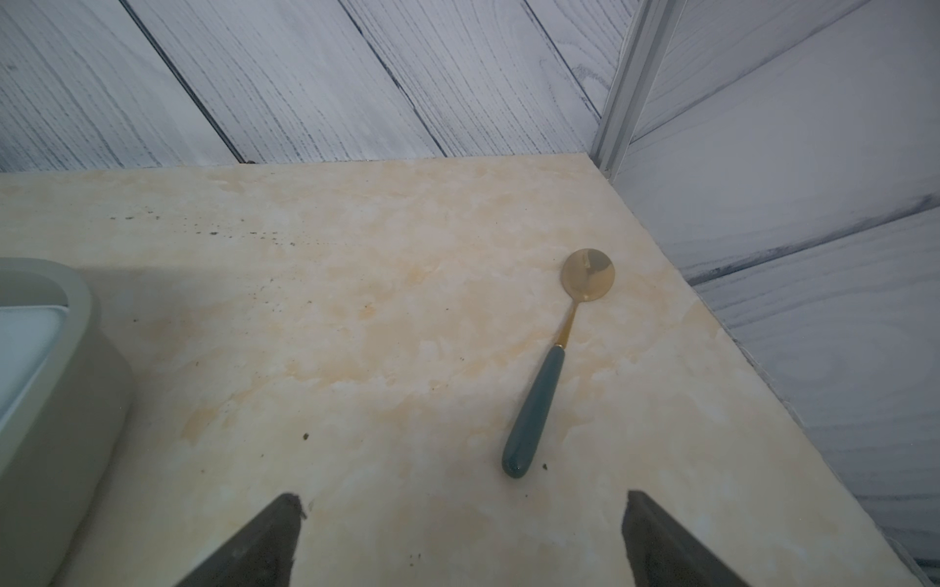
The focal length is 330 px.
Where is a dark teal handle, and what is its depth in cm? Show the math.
Position in the image: (530, 420)
Opposite edges: (510, 476), (557, 345)
Apparent span = √((557 - 510)² + (476 - 345)²) = 139 px
True span ≈ 8.5 cm
Distance from the camera = focal length · true span / apparent span = 330 · 8.5 / 139 = 20.2 cm
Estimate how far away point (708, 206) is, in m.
0.311
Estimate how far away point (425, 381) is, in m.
0.208
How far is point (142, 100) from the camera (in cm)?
30.8
